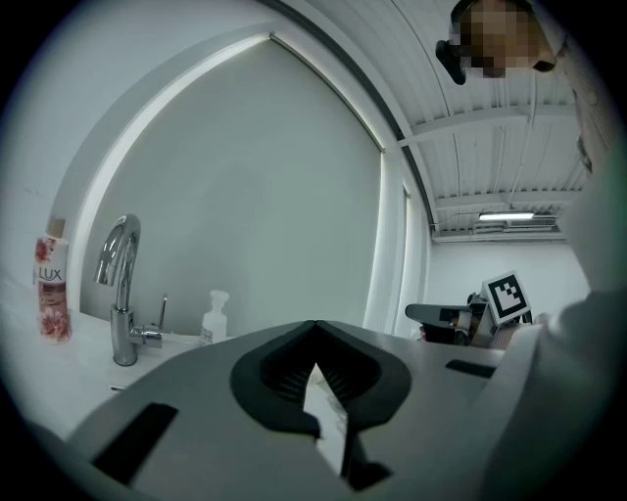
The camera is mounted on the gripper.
distance from camera to the pump bottle at column 213, row 317, in inches? Leave out the unit.
9.5
distance from camera to the spot at pixel column 355, row 217, in inches? Leave out the unit.
37.3
distance from camera to the spot at pixel column 259, row 229, in inches? Leave out the unit.
20.5
distance from camera to the spot at pixel column 357, row 184, in inches? Leave out the unit.
38.8
distance from camera to the spot at pixel column 298, row 290, in inches? Leave out the unit.
25.1
distance from camera to the spot at pixel column 368, row 292, in inches? Leave out the unit.
42.6
How far does the camera sit from the spot at pixel column 432, row 313, in inches? Leave out the unit.
7.3
Estimate how far the pump bottle at column 213, row 317 lies from the spot at pixel column 298, row 290 in the physical scene. (Unit: inches) Leave out the unit.
16.5
